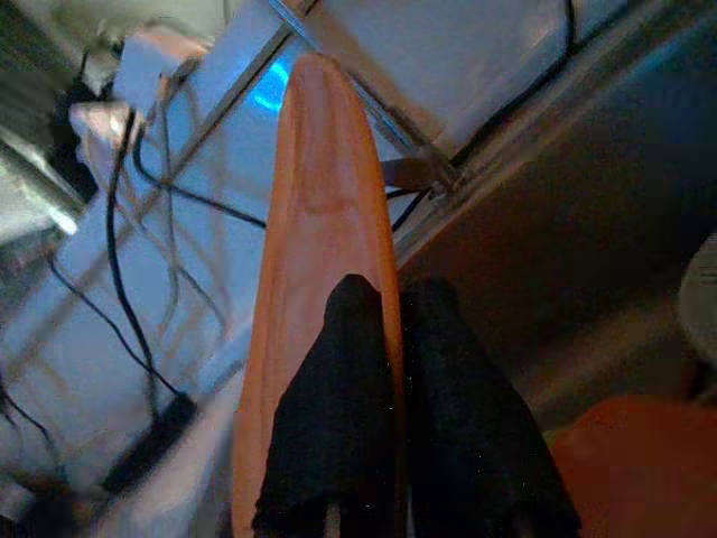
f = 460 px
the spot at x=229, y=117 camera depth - 423mm
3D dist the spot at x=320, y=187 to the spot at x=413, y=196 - 274mm
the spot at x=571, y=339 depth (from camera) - 378mm
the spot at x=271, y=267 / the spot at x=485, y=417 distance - 167mm
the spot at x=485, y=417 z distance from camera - 60mm
